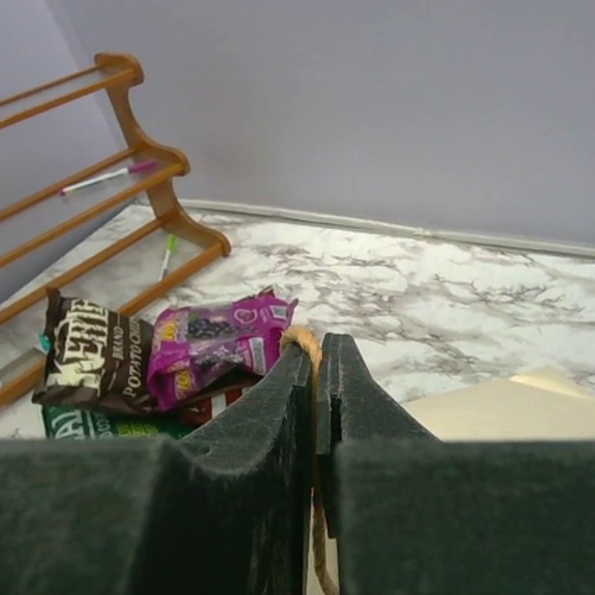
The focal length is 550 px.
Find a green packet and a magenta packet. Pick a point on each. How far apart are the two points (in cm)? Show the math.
Green packet: at (63, 422), depth ≈ 57.1 cm
Magenta packet: at (199, 343), depth ≈ 55.5 cm
Difference in the image plane ≈ 17.2 cm
Depth difference = 57.1 - 55.5 = 1.6 cm
Total distance = sqrt(difference in the image plane^2 + depth difference^2) = sqrt(17.2^2 + 1.6^2) = 17.3 cm
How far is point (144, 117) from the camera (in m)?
0.978
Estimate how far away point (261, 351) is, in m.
0.543
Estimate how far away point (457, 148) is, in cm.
77.4
